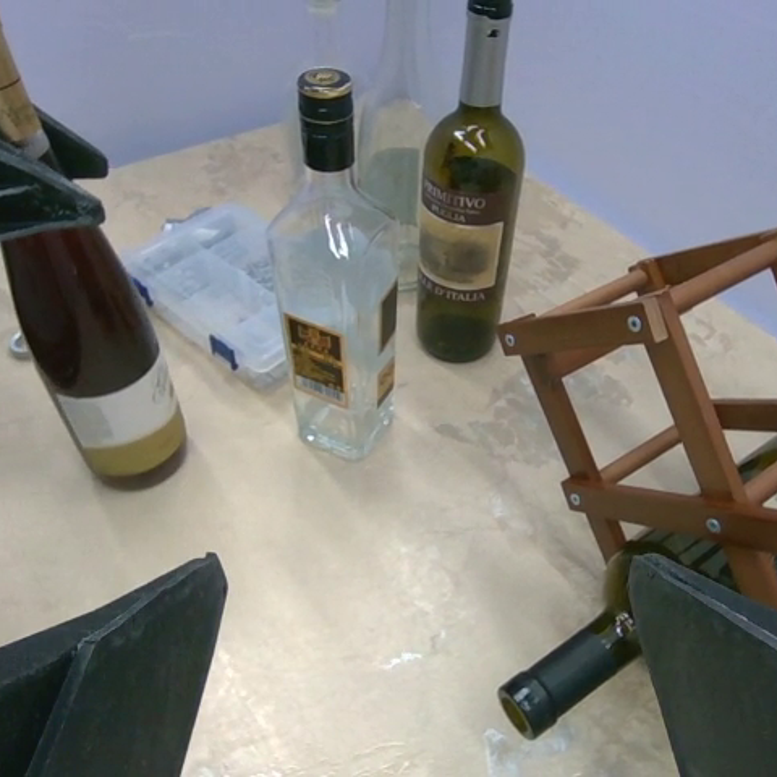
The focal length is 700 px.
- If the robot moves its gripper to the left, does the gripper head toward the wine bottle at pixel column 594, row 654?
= no
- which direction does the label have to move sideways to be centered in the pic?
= right
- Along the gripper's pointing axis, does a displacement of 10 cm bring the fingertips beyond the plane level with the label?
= no
